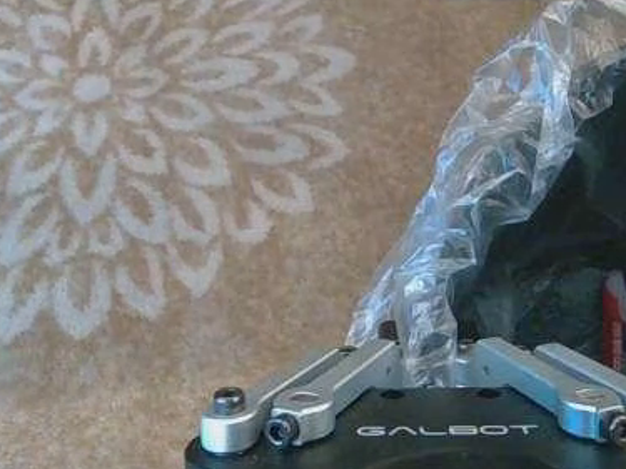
- Please tell me whether the spot at pixel [494, 39] or the spot at pixel [169, 376] is farther from the camera.
- The spot at pixel [494, 39]
- Determine whether the spot at pixel [242, 2] is located at a distance greater than 30 cm from the camera.
- Yes
- Determine the distance from the spot at pixel [418, 0] to the spot at pixel [169, 376]. Use cm.
- 41.5 cm
- Give me the depth of the spot at pixel [418, 0]. Use cm.
- 63.0 cm
